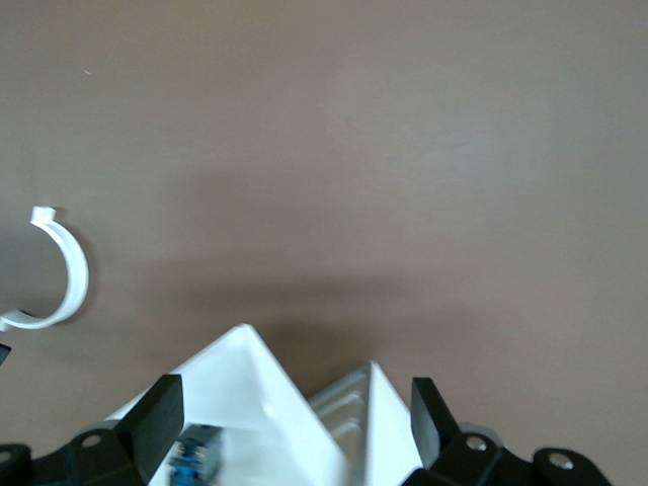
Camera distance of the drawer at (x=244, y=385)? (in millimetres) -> 312
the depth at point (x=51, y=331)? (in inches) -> 22.7
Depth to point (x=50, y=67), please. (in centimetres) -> 54.1
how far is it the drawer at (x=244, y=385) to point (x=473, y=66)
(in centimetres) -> 42.8
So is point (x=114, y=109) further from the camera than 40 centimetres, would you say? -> yes
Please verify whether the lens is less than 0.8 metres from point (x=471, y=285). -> yes
